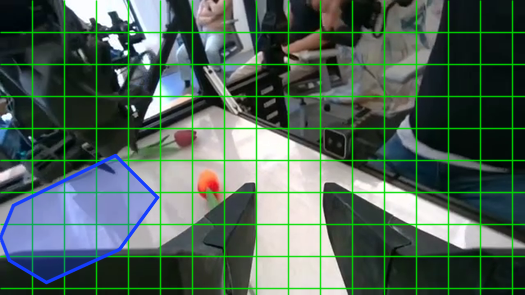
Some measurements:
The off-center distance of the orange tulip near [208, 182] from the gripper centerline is 9.5 centimetres left.
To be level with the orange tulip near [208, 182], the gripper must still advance 25.8 centimetres.
